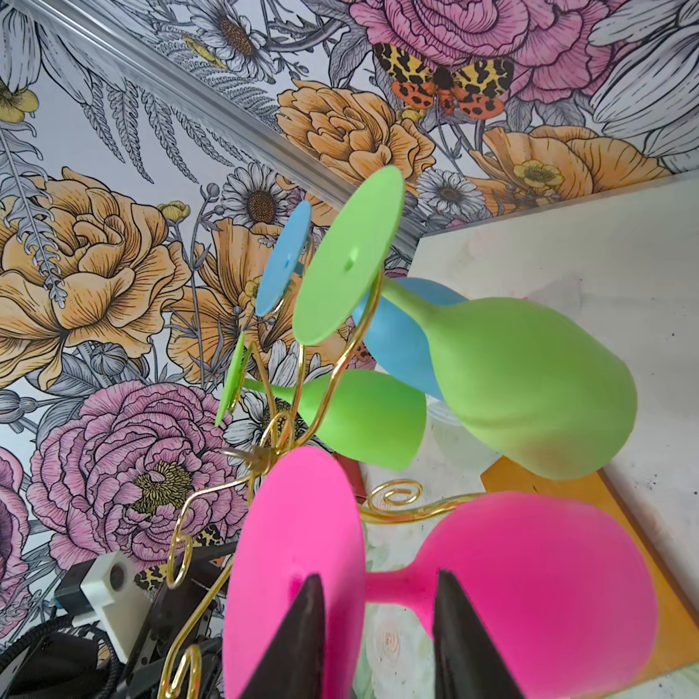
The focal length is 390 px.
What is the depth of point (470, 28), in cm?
36.7
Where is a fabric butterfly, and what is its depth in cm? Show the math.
Location: (480, 81)
Endpoints: (390, 76), (507, 91)
Size in the image = sqrt((507 - 390)**2 + (91 - 76)**2) = 118 px
Real size ~ 13.5 cm
Depth = focal length * real size / size in the image = 390 * 13.5 / 118 = 44.6 cm
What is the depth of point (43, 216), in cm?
57.3
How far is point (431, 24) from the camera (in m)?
0.379
